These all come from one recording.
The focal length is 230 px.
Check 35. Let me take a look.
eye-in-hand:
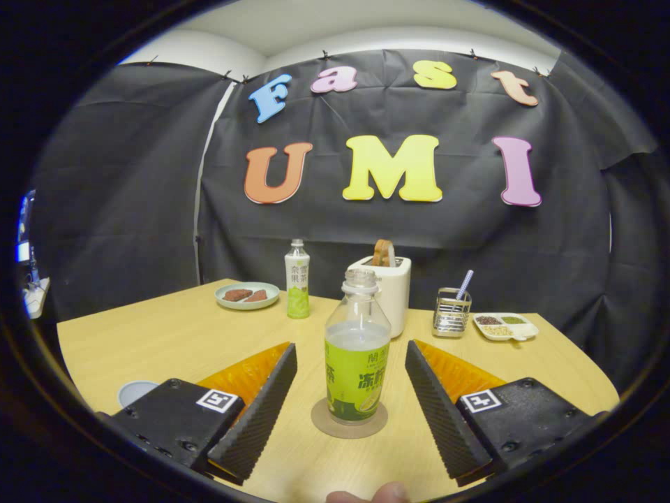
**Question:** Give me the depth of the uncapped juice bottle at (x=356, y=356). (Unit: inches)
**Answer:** 6.4 inches

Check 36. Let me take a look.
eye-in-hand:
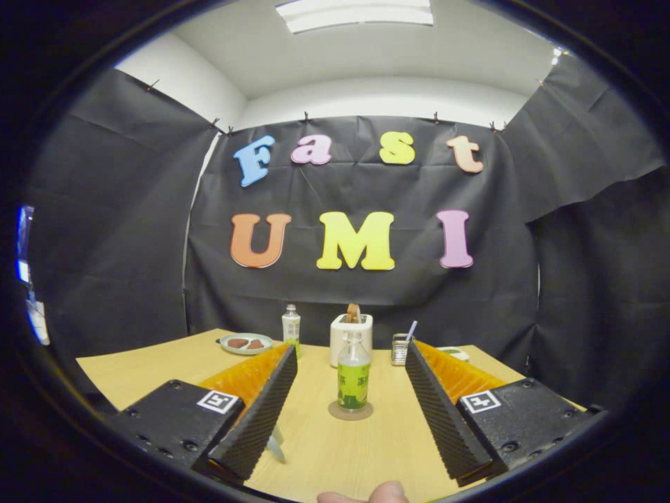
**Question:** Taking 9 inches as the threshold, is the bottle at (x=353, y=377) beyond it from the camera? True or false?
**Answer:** true

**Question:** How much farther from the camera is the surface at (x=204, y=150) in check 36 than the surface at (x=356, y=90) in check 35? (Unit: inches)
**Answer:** 16.8 inches

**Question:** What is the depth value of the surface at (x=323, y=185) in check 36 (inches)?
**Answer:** 40.1 inches

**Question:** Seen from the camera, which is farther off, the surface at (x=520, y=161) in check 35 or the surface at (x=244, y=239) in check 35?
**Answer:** the surface at (x=244, y=239) in check 35

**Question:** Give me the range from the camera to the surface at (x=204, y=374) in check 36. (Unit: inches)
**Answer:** 16.3 inches

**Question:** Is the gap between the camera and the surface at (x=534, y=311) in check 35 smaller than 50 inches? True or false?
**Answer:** true

